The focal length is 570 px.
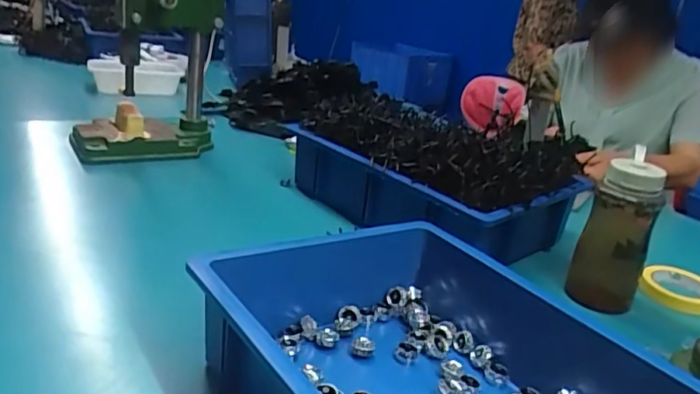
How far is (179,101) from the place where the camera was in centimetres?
210.5

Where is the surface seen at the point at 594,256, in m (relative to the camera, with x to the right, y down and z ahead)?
(0.375, 0.091, 0.872)

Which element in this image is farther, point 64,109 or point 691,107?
point 64,109

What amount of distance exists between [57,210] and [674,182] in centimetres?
179.3

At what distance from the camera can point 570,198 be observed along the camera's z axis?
999mm

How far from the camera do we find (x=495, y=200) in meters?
0.824

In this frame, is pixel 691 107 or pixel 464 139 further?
pixel 691 107

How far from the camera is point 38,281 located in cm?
176.2

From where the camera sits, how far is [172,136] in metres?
1.296

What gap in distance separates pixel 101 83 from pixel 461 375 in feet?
6.359

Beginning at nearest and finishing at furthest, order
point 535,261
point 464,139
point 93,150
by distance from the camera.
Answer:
point 464,139 < point 535,261 < point 93,150

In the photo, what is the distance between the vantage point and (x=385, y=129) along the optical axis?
999 mm

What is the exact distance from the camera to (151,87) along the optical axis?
2.125 meters

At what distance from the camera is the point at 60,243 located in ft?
5.776

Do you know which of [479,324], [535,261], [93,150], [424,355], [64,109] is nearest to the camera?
[424,355]

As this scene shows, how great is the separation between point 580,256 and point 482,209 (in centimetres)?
19.6

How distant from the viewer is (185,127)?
4.315ft

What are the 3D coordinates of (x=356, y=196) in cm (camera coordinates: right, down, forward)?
(1.2, -0.1, 99.7)

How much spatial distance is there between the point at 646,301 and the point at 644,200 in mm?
176

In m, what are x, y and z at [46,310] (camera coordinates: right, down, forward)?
(-0.955, 0.358, 1.784)

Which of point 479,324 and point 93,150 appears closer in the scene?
point 479,324

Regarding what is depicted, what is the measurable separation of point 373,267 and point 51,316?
1.431 metres

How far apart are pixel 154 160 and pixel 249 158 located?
238 mm
